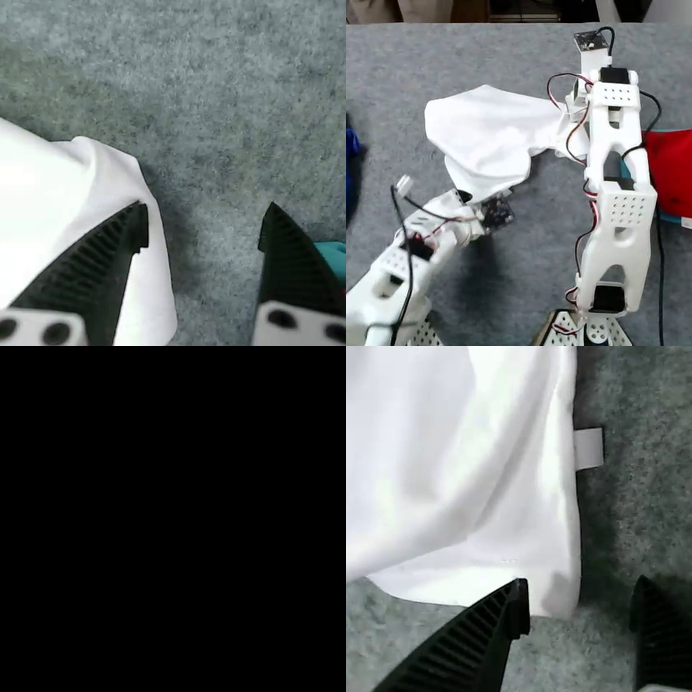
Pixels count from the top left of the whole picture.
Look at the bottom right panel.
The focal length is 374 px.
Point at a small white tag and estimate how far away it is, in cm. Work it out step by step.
Position in the image: (587, 446)
Edge pixels: (575, 449), (603, 448)
Size in pixels = sqrt((603 - 575)^2 + (449 - 448)^2) = 28 px
Actual size: about 1.2 cm
Depth = focal length * actual size / size in pixels = 374 * 1.2 / 28 = 16.0 cm
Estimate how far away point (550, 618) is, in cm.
15.8
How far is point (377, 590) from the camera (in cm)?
21.4
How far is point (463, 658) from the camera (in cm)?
9.3
